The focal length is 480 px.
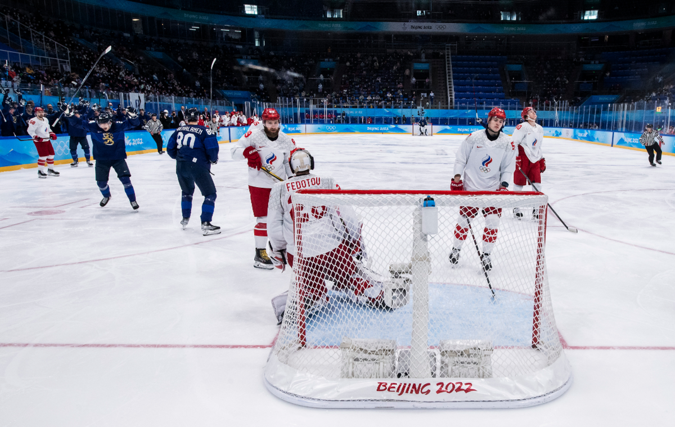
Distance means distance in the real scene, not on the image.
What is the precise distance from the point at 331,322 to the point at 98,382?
1310mm

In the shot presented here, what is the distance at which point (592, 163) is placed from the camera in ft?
41.0

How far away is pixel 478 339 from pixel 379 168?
892 cm

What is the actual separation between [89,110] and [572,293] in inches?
441

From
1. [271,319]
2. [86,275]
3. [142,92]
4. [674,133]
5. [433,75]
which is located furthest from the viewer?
[433,75]

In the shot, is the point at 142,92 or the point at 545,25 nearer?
the point at 142,92

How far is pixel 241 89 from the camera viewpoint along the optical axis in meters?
32.2

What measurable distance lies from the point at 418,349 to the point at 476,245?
1.42 meters

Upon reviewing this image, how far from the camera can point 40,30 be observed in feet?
72.1

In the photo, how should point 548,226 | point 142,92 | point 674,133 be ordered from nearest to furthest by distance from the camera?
1. point 548,226
2. point 674,133
3. point 142,92

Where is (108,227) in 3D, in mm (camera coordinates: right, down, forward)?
(-2779, 171, 5832)

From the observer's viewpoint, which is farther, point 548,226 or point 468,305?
point 548,226

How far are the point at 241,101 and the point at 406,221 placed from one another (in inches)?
1193

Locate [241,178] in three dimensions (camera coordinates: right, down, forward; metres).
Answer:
(-2.03, -0.74, 10.08)

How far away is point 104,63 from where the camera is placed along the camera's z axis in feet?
78.1

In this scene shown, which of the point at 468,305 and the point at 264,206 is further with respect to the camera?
the point at 264,206

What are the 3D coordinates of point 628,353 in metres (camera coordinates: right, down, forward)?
(1.62, 0.78, 2.68)

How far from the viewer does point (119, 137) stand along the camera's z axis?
257 inches

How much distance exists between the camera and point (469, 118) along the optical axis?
87.0 ft

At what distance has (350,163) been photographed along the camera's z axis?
1220cm

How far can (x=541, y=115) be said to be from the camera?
83.7 ft

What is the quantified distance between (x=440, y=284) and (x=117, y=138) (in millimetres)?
5006

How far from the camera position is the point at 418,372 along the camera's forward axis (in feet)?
7.29
